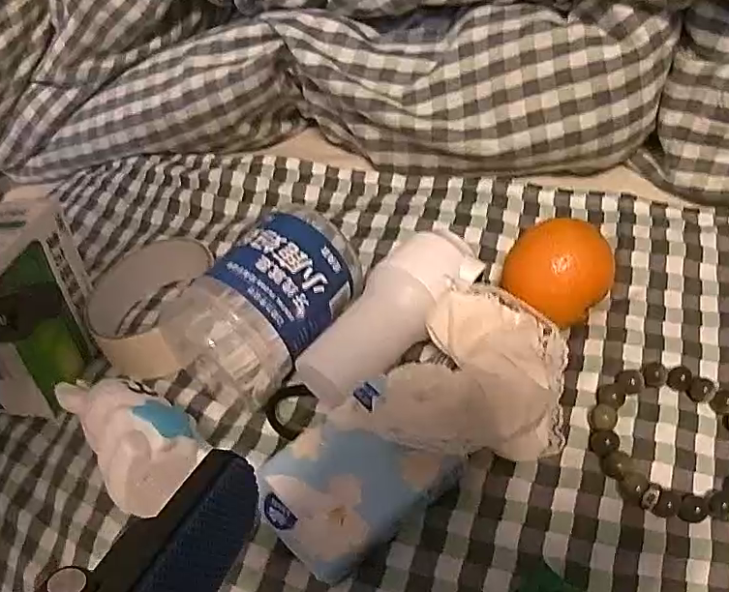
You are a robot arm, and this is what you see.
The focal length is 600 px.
[request] how far away is pixel column 13, row 357 from the camera in this shot
A rough figure will do.
[reply] Looks like 0.26 meters.
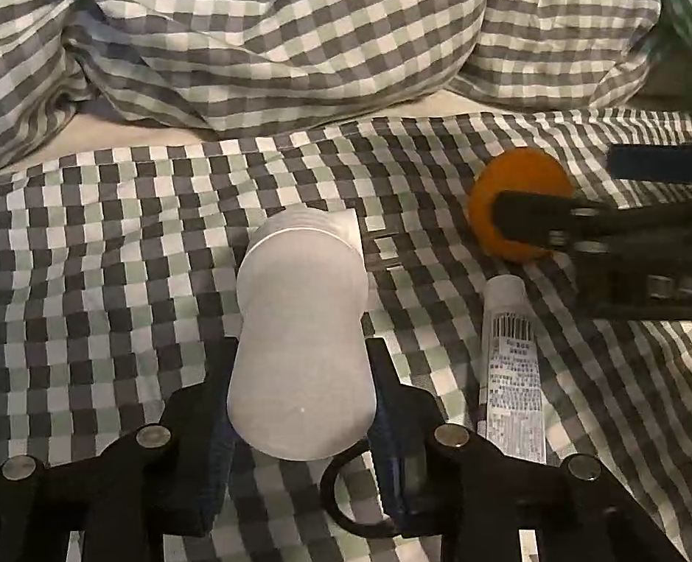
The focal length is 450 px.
[request] how far away is pixel column 194, row 1 from the camera in this shot
A rough figure will do.
[reply] Looks like 0.19 meters.
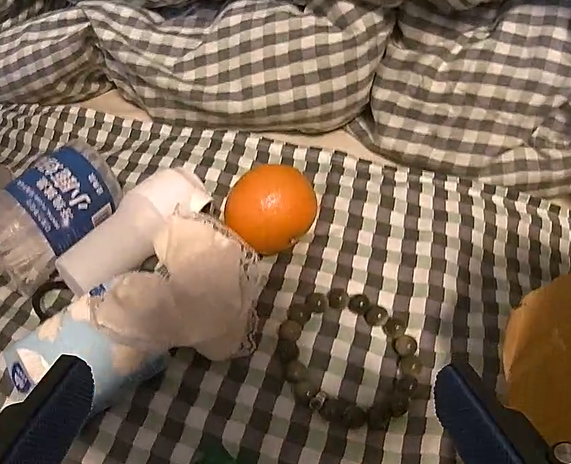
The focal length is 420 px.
[request] how far away is pixel column 396, row 425 from the camera in this shot
A rough figure will do.
[reply] Looks like 0.19 meters.
